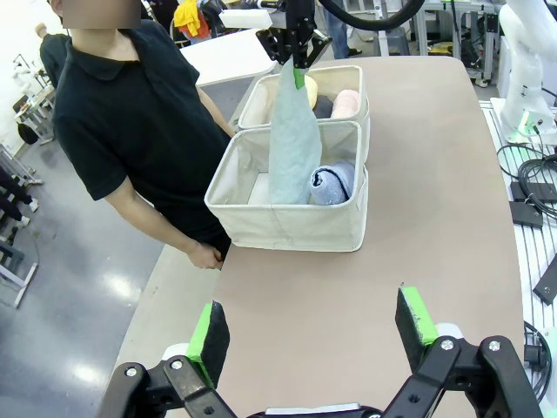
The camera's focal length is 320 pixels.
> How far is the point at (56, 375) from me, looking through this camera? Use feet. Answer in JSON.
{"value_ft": 5.1}
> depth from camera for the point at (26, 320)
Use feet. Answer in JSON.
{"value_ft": 6.4}
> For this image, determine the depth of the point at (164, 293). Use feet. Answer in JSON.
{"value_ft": 5.7}
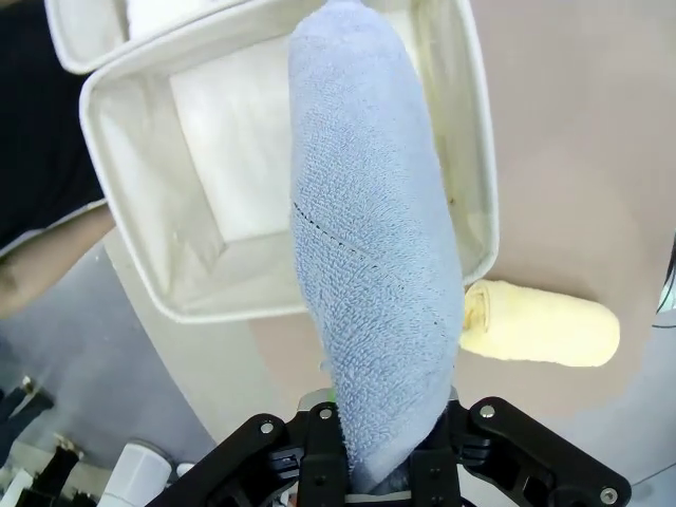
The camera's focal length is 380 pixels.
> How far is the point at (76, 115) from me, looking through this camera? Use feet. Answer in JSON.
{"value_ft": 1.2}
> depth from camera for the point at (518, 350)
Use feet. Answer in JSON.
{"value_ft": 1.3}
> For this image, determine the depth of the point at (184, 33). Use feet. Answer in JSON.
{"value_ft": 0.7}
